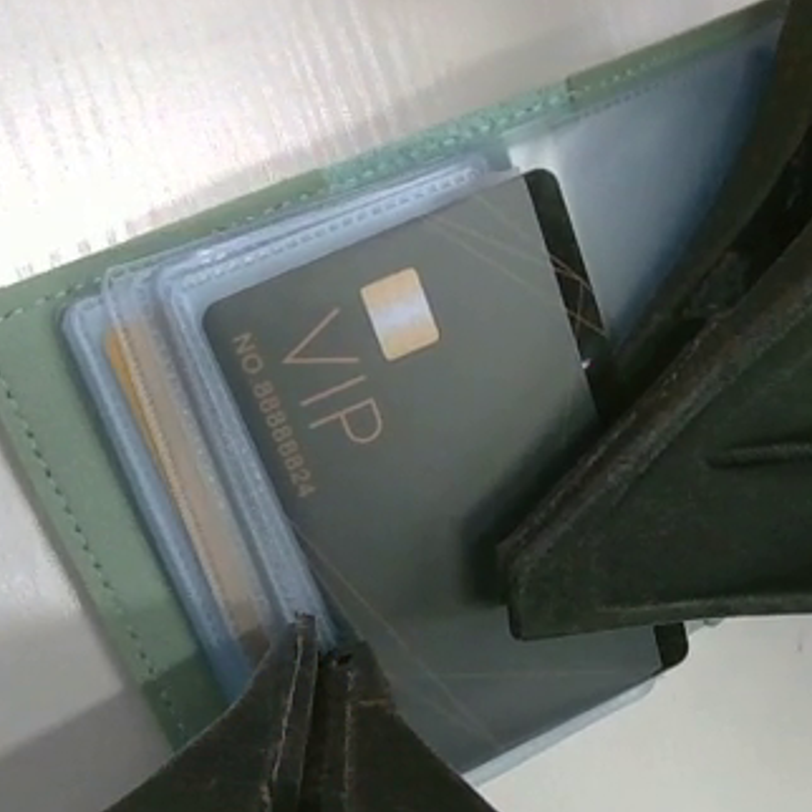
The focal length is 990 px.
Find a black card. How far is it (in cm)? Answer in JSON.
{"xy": [404, 366], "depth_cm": 14.1}
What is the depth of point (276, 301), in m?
0.135
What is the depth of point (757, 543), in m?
0.141
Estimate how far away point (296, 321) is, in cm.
13.6
